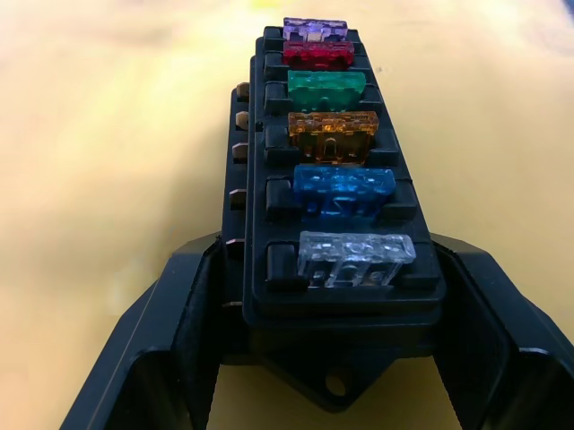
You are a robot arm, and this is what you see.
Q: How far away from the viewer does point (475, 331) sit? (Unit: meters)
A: approximately 0.064 meters
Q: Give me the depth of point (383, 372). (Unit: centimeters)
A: approximately 7.5 centimeters
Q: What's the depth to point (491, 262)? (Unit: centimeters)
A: approximately 7.1 centimeters
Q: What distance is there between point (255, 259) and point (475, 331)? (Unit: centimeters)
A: approximately 4.3 centimeters
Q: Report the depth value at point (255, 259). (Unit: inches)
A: approximately 2.7 inches
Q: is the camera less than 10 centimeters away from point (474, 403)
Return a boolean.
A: true
